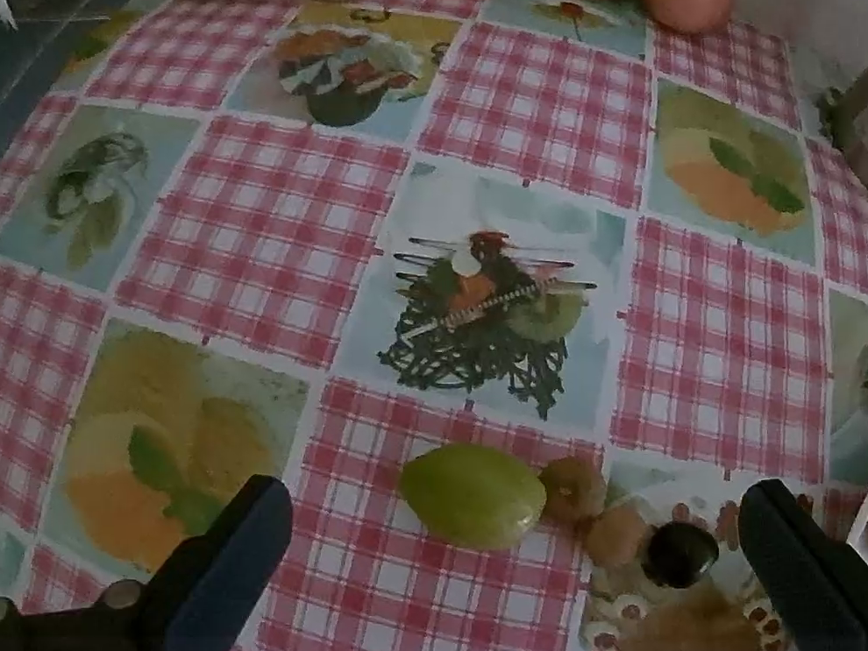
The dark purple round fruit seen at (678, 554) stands 2.1 centimeters high.
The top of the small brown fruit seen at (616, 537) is 1.8 centimeters above the table.
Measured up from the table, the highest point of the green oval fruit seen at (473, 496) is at 3.1 centimeters.
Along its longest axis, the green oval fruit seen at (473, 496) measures 5.2 centimeters.
